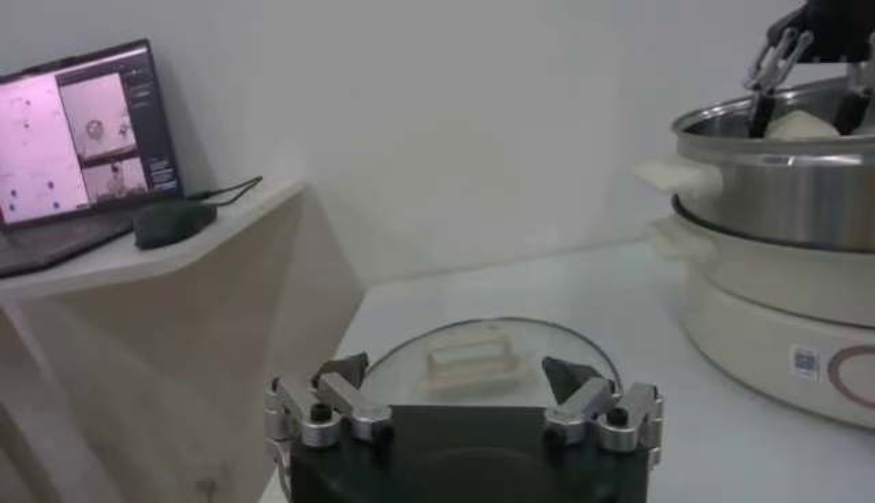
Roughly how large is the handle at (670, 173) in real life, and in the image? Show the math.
Real span ≈ 7.3 cm
Edge pixels: (641, 165), (723, 189)
Span in the image = √((723 − 641)² + (189 − 165)²) = 85 px
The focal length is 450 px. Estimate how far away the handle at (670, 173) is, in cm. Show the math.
Depth = focal length × real span ÷ span in the image = 450 × 7.3 ÷ 85 = 38.6 cm
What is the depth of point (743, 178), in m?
0.318
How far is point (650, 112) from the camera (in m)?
0.653
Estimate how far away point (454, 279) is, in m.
0.738
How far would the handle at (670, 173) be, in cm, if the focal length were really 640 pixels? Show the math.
Depth = focal length × real span ÷ span in the image = 640 × 7.3 ÷ 85 = 55.0 cm
